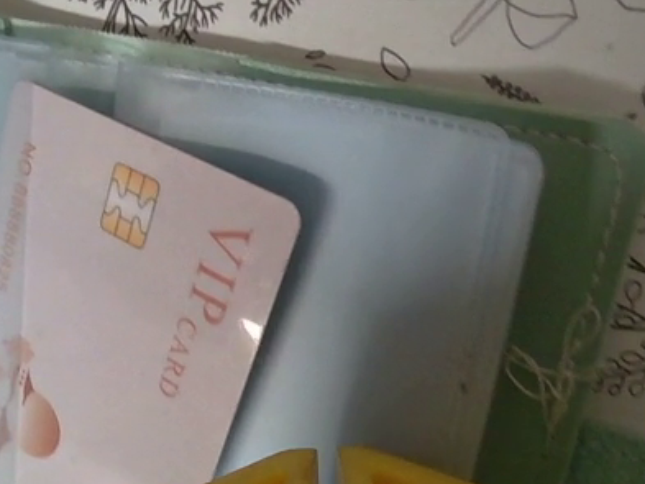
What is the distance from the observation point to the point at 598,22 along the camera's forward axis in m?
0.082

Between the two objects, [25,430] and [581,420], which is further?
[25,430]

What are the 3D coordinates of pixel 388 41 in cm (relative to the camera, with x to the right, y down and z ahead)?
(0.9, -2.9, 9.2)

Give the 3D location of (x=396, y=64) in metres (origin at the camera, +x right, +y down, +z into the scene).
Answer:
(0.011, -0.025, 0.092)

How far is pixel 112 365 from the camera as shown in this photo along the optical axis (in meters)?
0.106

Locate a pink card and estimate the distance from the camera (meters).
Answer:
[118,332], 0.104 meters

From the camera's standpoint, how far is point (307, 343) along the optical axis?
0.321 ft

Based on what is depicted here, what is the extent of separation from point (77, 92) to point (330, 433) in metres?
0.068

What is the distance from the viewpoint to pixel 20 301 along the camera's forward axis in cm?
11.1

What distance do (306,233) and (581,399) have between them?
4.6cm

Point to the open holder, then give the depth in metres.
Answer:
(591, 258), 0.087 metres

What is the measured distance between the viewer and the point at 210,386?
100mm

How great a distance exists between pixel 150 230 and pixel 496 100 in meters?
0.055

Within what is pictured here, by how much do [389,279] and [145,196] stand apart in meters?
0.039

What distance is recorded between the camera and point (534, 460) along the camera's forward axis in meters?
0.094

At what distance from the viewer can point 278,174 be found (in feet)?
0.310

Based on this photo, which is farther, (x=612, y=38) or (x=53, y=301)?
(x=53, y=301)

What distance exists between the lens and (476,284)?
0.090 meters

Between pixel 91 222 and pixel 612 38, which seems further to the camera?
pixel 91 222
